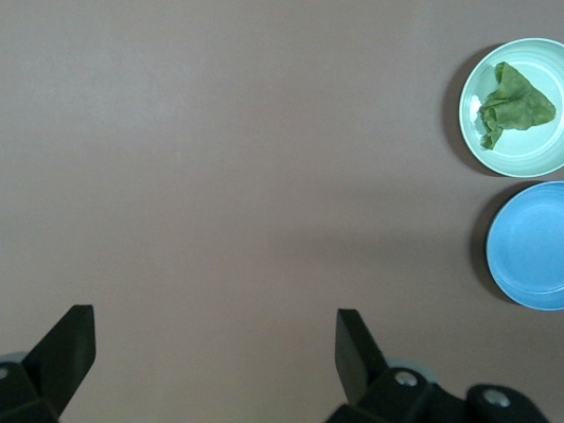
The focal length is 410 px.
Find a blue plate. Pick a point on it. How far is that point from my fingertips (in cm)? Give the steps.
Where the fingertips would meet: at (216, 328), depth ≈ 16.4 cm
Blue plate: at (531, 245), depth ≈ 62.3 cm
Forward = object depth - fingertip depth = 62.3 - 16.4 = 45.9 cm
Right of the fingertips ≈ 45.4 cm
Down from the fingertips ≈ 4.8 cm
Total distance = √(forward² + right² + down²) = √(45.9² + 45.4² + 4.8²) = 64.7 cm
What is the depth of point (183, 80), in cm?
61.2
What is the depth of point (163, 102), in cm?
61.5
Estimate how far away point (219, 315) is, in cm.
64.6
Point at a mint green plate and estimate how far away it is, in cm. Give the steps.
Location: (533, 152)
Edge pixels: (518, 39), (518, 176)
Size in pixels = 176 - 39 = 137 px
Physical size ≈ 19.7 cm
Depth = focal length · physical size / size in pixels = 410 · 19.7 / 137 = 59.0 cm
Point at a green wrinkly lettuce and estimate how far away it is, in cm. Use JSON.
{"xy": [515, 107], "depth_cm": 58.9}
